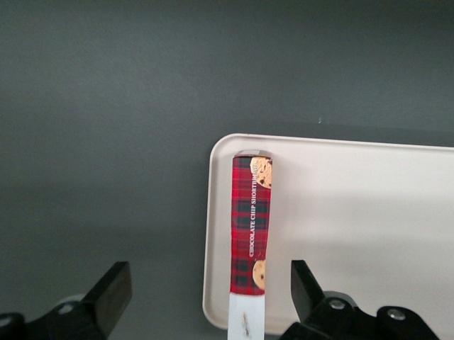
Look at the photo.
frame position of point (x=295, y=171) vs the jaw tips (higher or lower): Higher
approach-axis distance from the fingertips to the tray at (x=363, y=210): 166 millimetres
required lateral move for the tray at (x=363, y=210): Right
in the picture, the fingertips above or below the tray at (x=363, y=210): Below
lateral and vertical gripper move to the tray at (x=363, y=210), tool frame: Right: 176 millimetres; down: 20 millimetres
